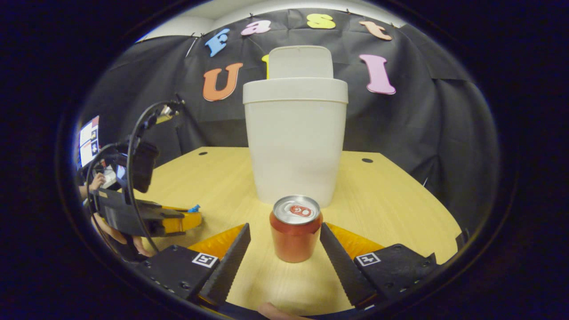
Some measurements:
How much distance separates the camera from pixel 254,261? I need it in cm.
about 17.3 centimeters
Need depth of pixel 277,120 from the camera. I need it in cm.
about 24.0 centimeters
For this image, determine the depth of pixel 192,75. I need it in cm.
about 67.9 centimeters
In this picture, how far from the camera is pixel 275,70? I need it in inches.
about 13.6 inches
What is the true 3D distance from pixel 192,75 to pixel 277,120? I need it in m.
about 1.081 meters
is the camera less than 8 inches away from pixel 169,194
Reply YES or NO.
NO
